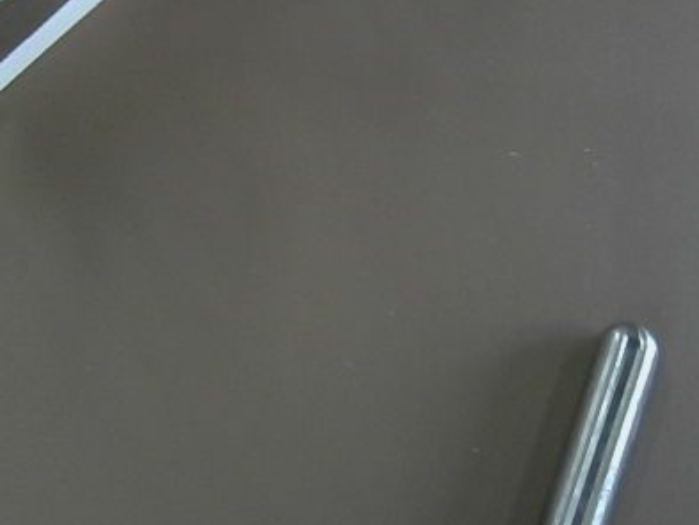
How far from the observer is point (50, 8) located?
1.147 feet

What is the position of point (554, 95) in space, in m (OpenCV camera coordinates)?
(0.089, -0.073, 0.355)

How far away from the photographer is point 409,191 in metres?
0.347

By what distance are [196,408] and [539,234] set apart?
6.23 inches

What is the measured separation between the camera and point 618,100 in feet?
1.166

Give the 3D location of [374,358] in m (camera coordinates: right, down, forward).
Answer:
(0.010, 0.039, 0.338)

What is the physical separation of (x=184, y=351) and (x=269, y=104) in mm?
108

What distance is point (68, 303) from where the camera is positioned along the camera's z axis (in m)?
0.337

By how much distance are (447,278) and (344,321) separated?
46mm

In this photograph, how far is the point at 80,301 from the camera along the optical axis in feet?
1.108

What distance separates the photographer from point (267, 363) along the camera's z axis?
13.27 inches

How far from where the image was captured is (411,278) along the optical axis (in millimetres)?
343

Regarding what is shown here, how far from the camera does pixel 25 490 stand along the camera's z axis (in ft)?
1.078

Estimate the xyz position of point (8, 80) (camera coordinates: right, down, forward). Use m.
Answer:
(-0.139, -0.074, 0.346)

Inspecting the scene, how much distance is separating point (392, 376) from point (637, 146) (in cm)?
14.6

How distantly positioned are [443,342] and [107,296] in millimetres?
137

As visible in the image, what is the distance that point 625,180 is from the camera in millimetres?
351

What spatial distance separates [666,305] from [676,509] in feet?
0.277
